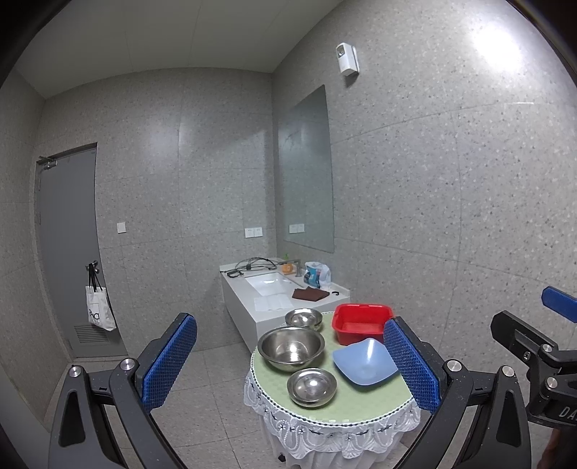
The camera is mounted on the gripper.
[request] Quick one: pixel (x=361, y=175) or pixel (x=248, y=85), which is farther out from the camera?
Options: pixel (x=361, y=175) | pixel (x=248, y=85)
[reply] pixel (x=248, y=85)
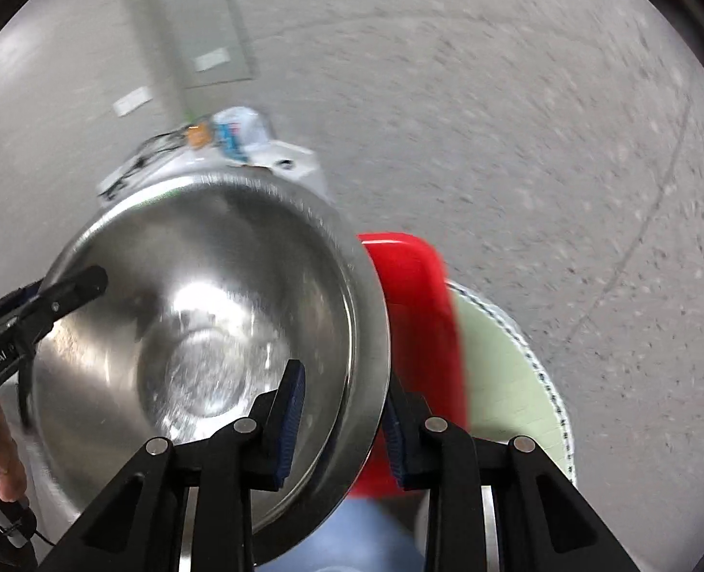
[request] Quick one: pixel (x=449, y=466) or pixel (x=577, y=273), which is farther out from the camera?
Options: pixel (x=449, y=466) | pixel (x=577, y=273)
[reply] pixel (x=577, y=273)
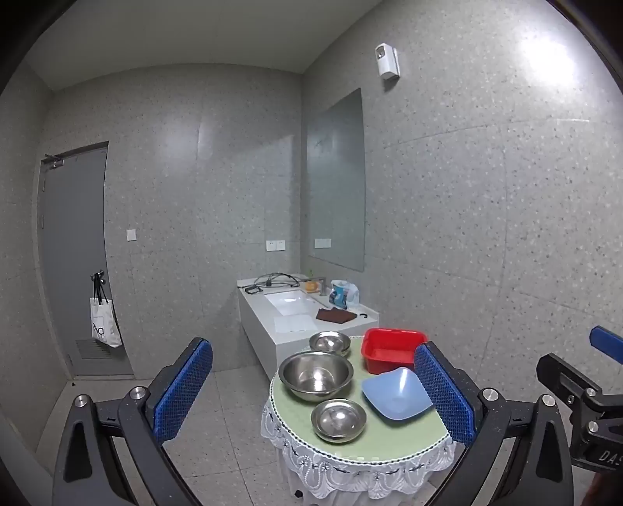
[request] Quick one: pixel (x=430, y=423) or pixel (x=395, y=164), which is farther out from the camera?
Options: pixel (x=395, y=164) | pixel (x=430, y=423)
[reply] pixel (x=395, y=164)
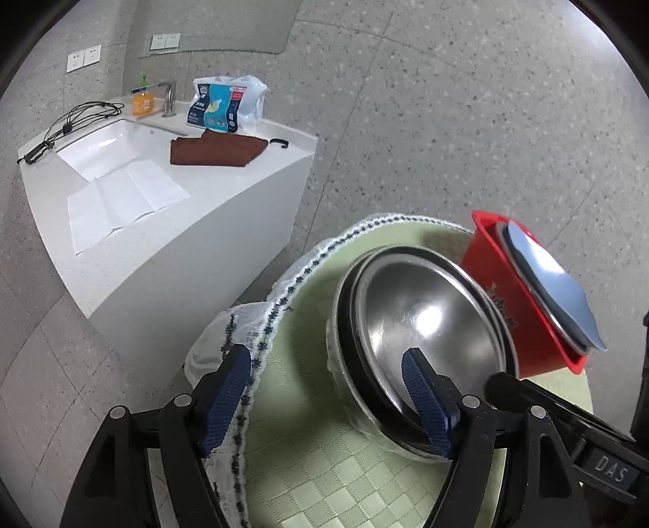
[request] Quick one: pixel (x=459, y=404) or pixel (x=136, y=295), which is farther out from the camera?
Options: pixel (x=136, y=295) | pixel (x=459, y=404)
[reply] pixel (x=136, y=295)
